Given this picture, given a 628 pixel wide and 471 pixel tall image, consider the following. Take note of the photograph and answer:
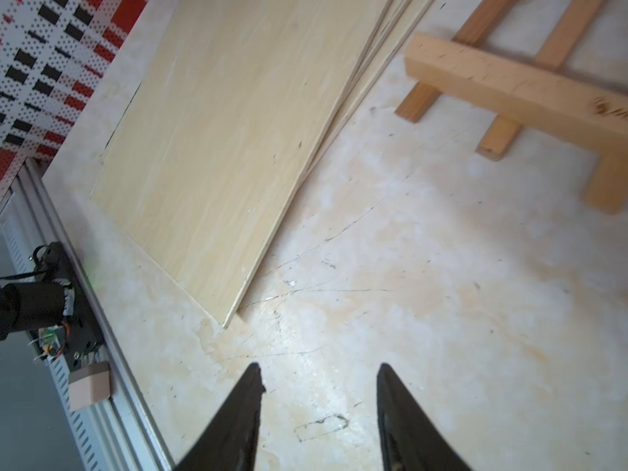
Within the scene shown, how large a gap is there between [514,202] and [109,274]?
0.51 meters

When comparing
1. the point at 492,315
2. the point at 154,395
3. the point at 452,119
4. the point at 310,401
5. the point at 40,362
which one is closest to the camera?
the point at 492,315

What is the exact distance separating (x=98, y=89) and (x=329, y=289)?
527 mm

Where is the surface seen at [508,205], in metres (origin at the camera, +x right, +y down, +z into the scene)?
(0.160, -0.023, 0.218)

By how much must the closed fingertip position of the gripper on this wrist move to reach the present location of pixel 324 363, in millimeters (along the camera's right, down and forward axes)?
(9, 68, 164)

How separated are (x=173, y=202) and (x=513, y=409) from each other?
1.278 feet

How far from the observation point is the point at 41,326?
14.46 inches

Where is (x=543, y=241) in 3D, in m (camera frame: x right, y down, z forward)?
(0.179, 0.004, 0.207)

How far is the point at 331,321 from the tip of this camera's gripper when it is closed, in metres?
0.17

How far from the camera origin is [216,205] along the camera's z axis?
1.003 ft

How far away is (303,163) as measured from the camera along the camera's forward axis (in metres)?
0.27

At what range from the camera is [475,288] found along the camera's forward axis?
22.0cm

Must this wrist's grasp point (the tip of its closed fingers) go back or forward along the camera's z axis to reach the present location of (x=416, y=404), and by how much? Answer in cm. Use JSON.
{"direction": "back", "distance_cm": 2.0}

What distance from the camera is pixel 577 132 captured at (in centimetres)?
17.6

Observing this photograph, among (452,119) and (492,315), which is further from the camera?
(452,119)

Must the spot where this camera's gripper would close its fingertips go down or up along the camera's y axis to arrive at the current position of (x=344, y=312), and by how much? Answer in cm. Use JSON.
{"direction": "down", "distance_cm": 2.1}

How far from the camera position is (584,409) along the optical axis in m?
0.19

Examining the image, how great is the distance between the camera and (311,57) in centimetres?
27.8

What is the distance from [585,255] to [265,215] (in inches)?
10.57

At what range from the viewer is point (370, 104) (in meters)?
0.27

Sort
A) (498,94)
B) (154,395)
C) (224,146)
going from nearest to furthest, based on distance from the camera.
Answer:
(498,94), (224,146), (154,395)

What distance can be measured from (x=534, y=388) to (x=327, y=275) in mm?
181

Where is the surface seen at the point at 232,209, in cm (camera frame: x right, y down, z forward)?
(-9.1, -2.8, 29.6)

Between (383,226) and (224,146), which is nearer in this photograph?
(383,226)

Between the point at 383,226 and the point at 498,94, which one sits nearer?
the point at 498,94

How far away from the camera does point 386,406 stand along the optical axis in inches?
3.37

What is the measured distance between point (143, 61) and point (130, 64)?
0.03m
